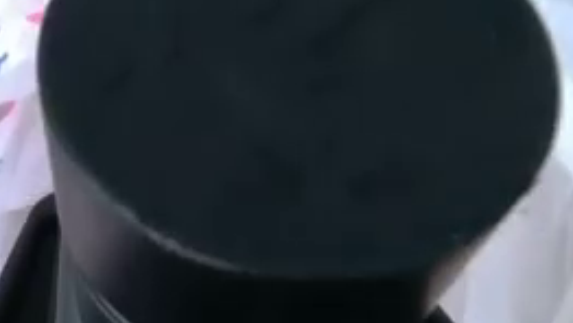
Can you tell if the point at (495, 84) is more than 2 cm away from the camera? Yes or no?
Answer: Yes
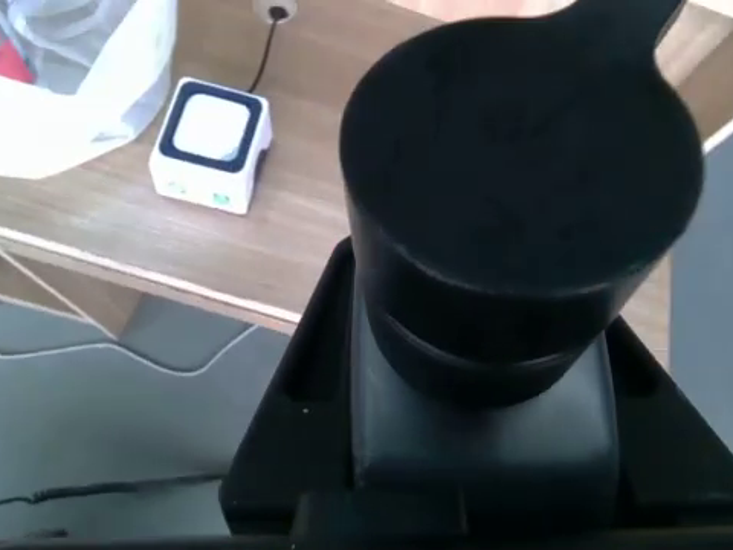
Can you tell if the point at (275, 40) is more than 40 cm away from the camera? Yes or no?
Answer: Yes
